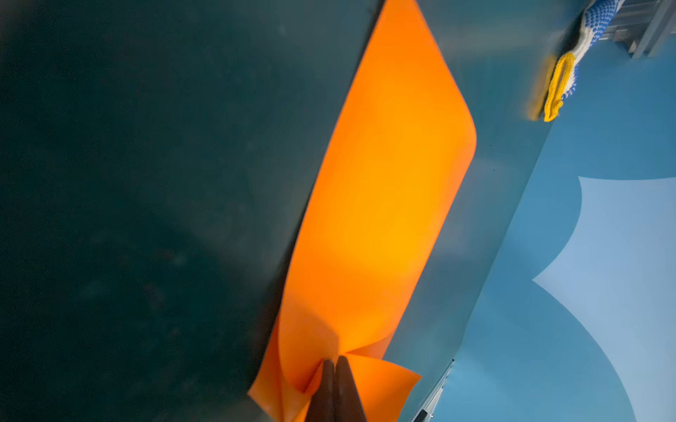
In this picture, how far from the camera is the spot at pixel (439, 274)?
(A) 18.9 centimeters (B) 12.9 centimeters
A
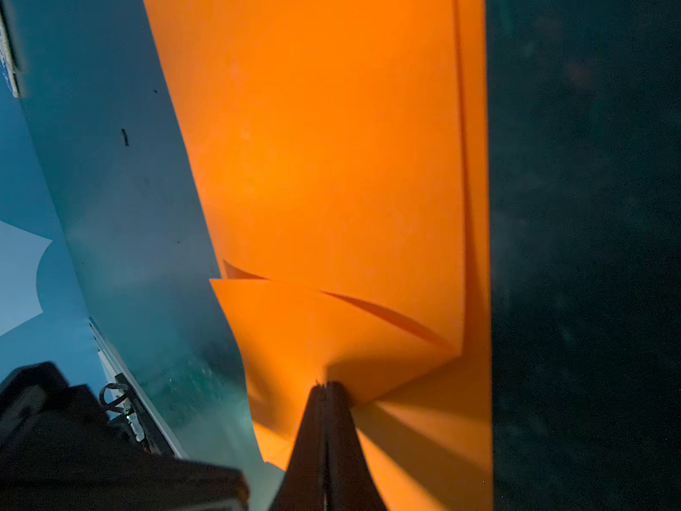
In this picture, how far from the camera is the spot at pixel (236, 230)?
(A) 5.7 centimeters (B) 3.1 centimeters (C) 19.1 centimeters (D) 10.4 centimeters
D
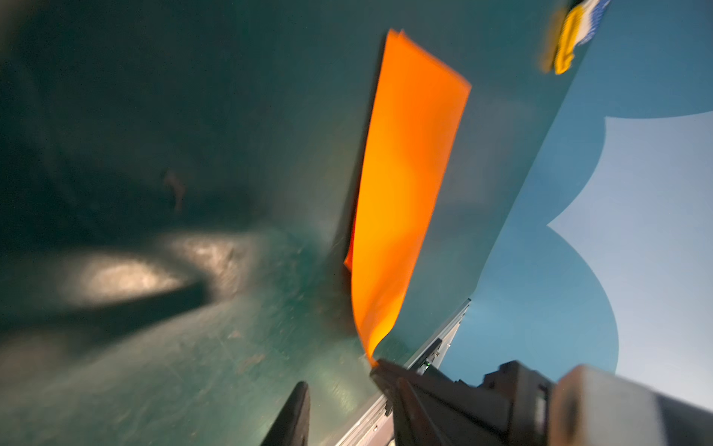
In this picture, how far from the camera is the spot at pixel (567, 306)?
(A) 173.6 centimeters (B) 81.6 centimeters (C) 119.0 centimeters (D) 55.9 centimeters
D
